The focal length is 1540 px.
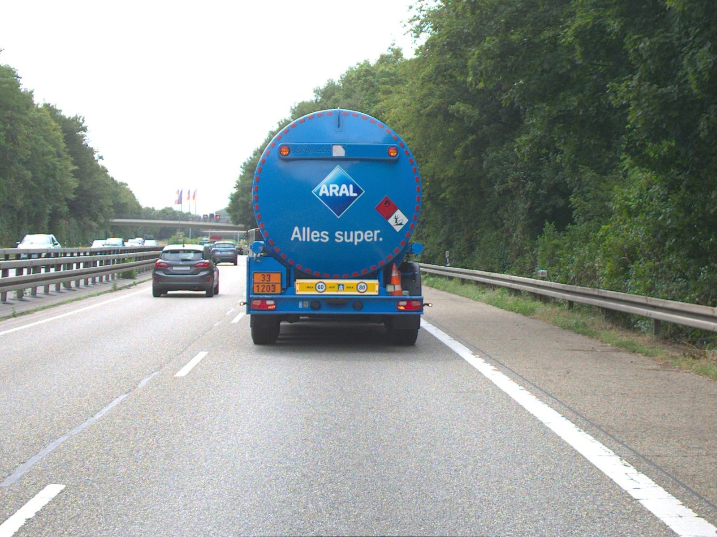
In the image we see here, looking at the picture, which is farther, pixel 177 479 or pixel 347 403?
pixel 347 403

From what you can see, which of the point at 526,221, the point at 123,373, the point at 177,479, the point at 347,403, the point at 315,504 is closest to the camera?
the point at 315,504

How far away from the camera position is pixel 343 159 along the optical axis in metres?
20.6

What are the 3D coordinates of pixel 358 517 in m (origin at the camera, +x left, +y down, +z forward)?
(0.00, 1.39, 8.63)

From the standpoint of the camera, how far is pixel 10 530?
8094 mm

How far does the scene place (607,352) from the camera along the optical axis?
71.7ft

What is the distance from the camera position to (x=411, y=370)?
18.7 metres

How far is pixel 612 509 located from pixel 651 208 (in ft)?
93.1

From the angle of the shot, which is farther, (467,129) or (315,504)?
(467,129)

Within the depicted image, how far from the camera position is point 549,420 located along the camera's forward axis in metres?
13.4

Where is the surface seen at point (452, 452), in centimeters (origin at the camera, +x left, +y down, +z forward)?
(-69, 134, 1124)

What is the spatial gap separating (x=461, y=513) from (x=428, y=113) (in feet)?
166

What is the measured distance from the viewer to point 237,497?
30.4ft

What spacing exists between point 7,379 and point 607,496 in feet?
30.1

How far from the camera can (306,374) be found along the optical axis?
58.4ft

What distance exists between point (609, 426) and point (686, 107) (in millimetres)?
13154

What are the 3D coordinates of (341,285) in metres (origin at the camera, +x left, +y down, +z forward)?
(0.22, 0.22, 20.45)

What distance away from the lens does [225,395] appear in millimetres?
15333

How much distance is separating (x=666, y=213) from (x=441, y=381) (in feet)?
60.1

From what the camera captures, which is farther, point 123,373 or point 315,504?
point 123,373

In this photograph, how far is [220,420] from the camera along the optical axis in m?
13.1

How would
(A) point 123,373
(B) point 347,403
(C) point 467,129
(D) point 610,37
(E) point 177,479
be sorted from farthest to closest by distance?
1. (C) point 467,129
2. (D) point 610,37
3. (A) point 123,373
4. (B) point 347,403
5. (E) point 177,479

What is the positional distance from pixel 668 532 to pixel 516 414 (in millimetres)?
5581
